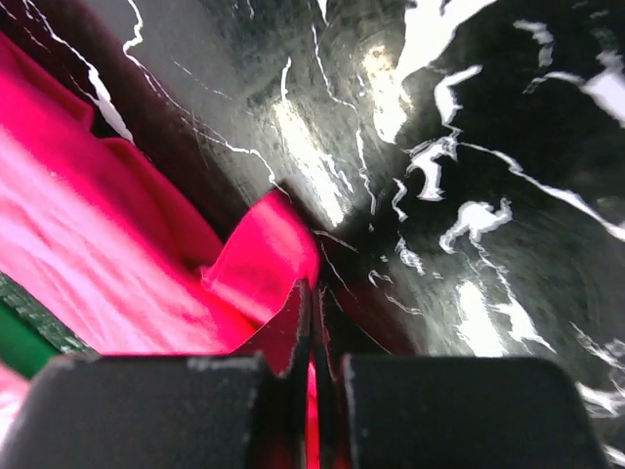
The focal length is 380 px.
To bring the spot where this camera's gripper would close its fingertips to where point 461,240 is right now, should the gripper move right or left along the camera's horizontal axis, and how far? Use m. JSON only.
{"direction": "right", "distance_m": 0.043}

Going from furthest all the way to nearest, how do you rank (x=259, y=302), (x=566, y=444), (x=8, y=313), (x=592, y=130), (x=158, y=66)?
(x=8, y=313), (x=259, y=302), (x=158, y=66), (x=592, y=130), (x=566, y=444)

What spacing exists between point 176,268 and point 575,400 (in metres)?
0.14

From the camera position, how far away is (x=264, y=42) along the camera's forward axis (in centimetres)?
9.8

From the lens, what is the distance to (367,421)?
0.03 meters

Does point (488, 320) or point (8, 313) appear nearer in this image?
point (488, 320)

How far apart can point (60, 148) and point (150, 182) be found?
32 mm

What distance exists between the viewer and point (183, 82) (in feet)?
0.39

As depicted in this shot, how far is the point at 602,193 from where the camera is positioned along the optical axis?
0.08m

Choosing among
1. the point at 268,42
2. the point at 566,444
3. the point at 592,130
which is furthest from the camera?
the point at 268,42

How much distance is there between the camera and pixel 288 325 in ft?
0.32

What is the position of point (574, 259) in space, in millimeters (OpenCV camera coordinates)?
(65, 5, 96)

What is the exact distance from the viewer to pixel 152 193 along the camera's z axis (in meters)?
0.15

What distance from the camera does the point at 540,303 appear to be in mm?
109

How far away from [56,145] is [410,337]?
0.488ft

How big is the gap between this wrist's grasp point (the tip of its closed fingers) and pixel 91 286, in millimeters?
111

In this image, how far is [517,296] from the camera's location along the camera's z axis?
0.365 feet

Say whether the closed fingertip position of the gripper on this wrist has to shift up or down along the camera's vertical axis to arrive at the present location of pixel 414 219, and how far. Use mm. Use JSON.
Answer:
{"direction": "up", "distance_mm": 25}

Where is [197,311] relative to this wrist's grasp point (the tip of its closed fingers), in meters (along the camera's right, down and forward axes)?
(-0.046, 0.010, 0.006)

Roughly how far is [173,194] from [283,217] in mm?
52

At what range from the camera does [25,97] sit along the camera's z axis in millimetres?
135

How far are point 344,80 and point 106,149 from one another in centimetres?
10.1

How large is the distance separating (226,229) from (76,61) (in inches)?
3.18

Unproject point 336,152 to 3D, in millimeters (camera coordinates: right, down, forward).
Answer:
(6, -24, 109)

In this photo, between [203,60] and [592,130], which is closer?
[592,130]

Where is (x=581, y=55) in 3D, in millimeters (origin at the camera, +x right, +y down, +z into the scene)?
(49, -34, 70)
